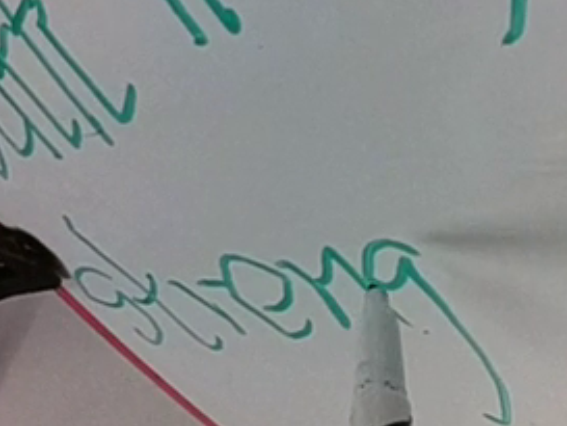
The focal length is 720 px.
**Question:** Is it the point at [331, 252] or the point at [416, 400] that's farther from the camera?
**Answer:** the point at [416, 400]

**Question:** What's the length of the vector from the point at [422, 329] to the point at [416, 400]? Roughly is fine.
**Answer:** 4 centimetres

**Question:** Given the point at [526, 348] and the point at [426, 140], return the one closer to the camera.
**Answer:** the point at [426, 140]

